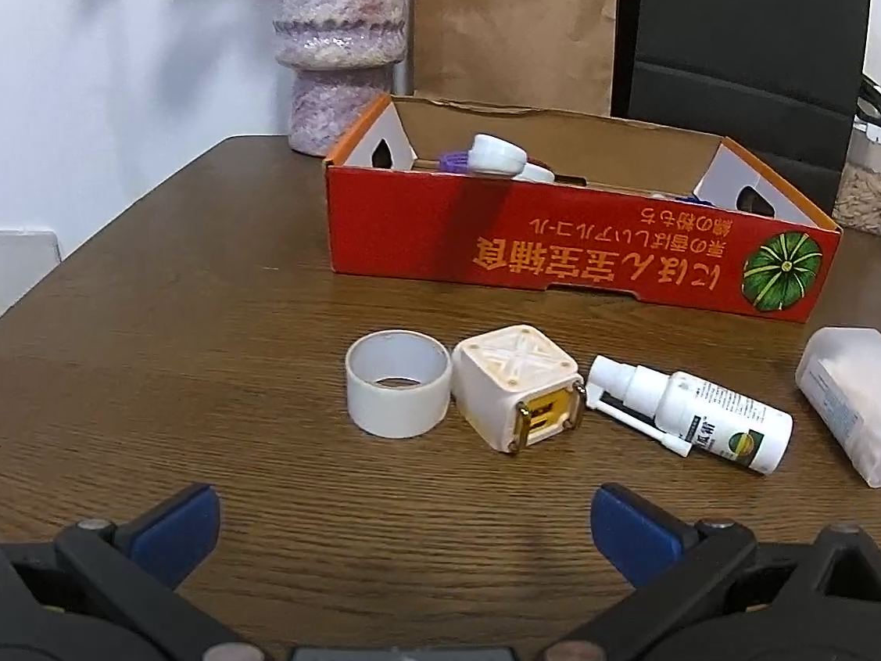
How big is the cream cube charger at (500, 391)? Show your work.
True span ≈ 5.2 cm
Endpoints: (459, 410), (573, 360)
Span in the image = √((573 - 459)² + (410 - 360)²) = 124 px
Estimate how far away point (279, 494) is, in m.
0.215
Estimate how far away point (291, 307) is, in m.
0.325
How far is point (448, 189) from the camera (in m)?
0.311
